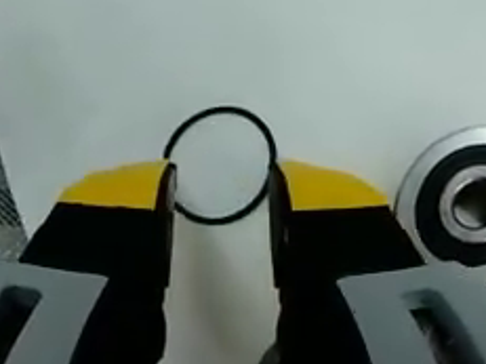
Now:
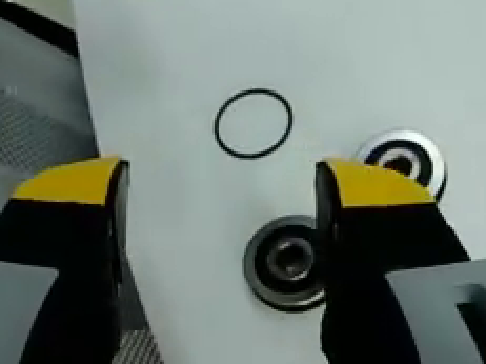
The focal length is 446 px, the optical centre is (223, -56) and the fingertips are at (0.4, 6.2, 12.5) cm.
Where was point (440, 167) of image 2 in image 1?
out of view
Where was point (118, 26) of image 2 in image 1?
[26, 55]
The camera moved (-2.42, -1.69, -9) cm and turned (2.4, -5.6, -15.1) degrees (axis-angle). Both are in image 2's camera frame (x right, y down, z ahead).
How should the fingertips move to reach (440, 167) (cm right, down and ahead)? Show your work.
Same point in image 1: out of view, so can't triangulate
Estimated depth ~ 15.5 cm
Right of the camera ~ 9.2 cm
Down from the camera ~ 9.4 cm
Offset = (right, down, depth) - fingertips = (9.2, 9.4, 15.5) - (0.4, 6.2, 12.5) = (8.8, 3.2, 3.0) cm
Would the fingertips close on that exact spot? no
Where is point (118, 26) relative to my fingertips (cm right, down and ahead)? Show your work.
Same point in image 1: (26, 55)
Lens distortion: too large to triangulate
Estimated depth ~ 32.5 cm
Right of the camera ~ -7.8 cm
Down from the camera ~ 6.1 cm
Offset = (right, down, depth) - fingertips = (-7.8, 6.1, 32.5) - (0.4, 6.2, 12.5) = (-8.2, -0.1, 20.0) cm
Would the fingertips close on that exact spot? no
